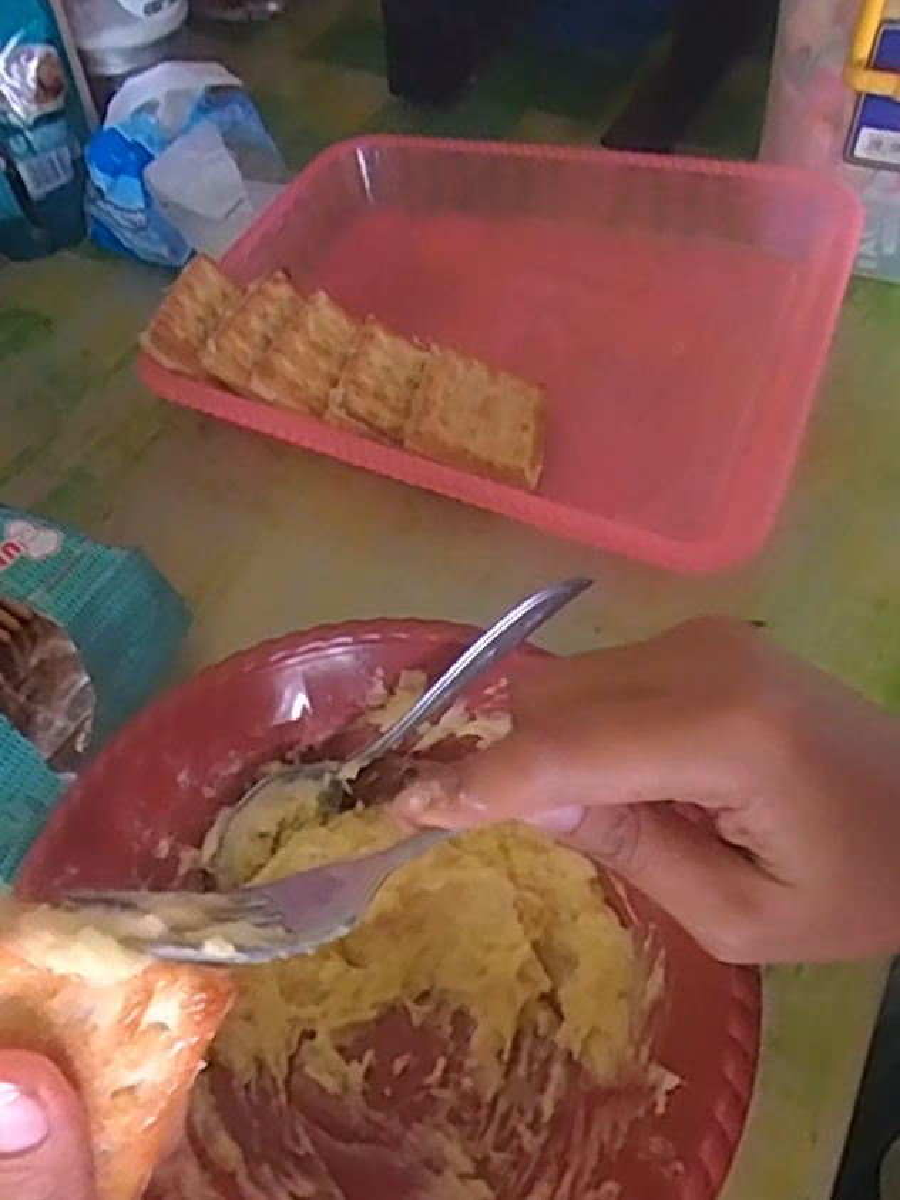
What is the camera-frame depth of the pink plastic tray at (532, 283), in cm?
49.0
